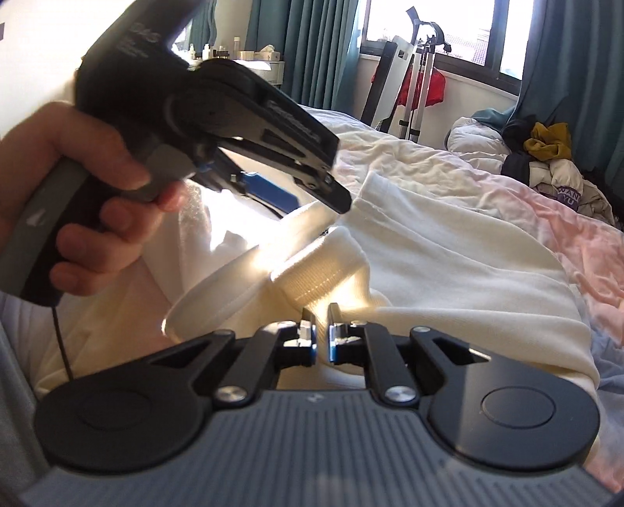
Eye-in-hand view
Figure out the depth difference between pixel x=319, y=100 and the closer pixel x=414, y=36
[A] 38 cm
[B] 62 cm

B

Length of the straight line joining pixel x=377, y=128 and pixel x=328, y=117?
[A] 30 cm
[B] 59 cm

B

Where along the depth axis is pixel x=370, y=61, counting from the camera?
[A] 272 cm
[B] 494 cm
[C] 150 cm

C

